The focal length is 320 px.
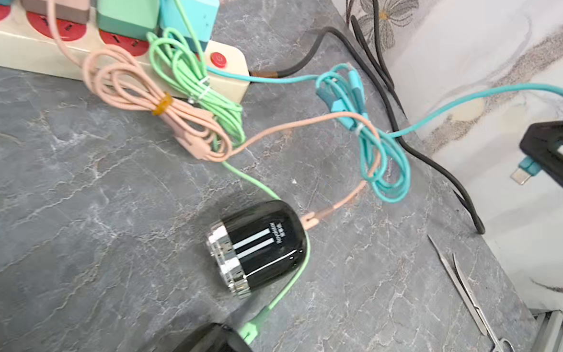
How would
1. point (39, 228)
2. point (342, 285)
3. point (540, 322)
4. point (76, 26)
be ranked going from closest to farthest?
point (39, 228) → point (76, 26) → point (342, 285) → point (540, 322)

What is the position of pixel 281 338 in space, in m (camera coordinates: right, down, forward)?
(-0.001, 0.119, 0.238)

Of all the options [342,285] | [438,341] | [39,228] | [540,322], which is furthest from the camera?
[540,322]

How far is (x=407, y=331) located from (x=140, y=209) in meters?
0.272

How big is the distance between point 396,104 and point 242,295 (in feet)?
1.314

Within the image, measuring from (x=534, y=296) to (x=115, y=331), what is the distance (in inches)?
23.22

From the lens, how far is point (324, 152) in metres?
0.374

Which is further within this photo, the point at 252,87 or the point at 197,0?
the point at 252,87

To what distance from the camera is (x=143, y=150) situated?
0.826 feet

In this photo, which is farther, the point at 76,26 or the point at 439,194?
the point at 439,194

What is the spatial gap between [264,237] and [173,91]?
13.3cm

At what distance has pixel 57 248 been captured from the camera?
187 mm

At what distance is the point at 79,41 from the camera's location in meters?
0.233

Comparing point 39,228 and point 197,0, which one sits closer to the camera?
point 39,228

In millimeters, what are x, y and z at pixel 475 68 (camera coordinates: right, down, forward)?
(278, -141, 503)

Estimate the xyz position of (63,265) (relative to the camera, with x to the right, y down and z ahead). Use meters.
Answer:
(-0.134, 0.052, 0.184)

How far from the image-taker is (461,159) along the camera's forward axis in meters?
0.536

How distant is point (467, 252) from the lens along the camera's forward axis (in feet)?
1.436

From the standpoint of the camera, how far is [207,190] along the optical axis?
26.6 centimetres

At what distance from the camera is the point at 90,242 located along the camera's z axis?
19.9cm

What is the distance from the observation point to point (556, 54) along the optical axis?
442 millimetres

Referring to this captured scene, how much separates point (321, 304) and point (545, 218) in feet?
1.304

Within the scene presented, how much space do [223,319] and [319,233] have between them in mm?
128
